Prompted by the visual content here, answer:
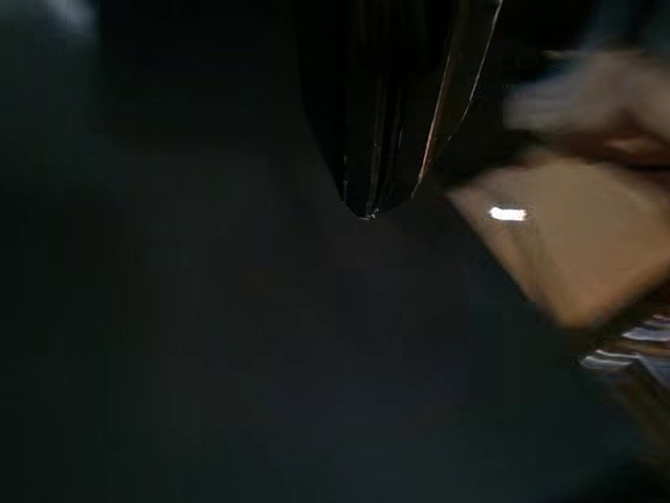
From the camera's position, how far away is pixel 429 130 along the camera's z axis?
77mm

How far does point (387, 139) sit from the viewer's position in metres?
0.08

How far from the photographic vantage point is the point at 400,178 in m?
0.09

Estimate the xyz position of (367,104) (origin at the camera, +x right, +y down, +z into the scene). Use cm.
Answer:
(0.5, -2.7, 7.1)

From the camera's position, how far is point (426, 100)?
0.233 feet

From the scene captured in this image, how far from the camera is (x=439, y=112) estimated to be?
74 mm

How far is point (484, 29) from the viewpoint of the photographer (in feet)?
0.22

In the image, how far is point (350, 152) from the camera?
0.08 m

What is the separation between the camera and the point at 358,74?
66 mm

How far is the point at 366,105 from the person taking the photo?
71 mm

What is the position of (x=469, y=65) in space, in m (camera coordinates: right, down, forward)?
(0.022, -0.033, 0.069)
